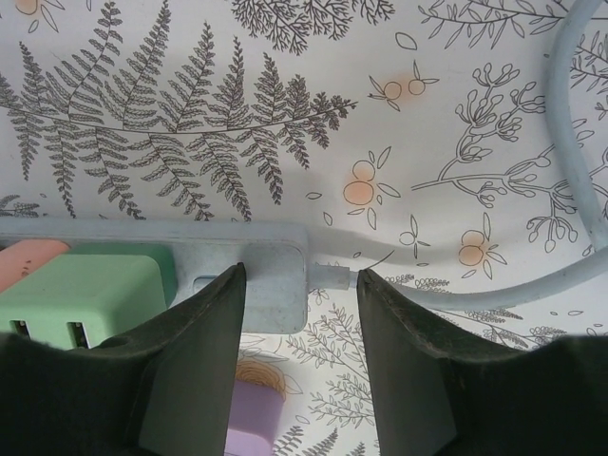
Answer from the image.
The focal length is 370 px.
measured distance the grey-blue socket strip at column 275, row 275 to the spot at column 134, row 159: 3.3 inches.
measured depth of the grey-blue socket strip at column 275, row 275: 6.0 inches.
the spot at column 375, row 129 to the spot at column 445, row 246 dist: 2.4 inches.
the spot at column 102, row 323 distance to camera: 4.3 inches.
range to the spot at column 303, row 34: 5.6 inches.
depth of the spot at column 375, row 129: 6.0 inches.
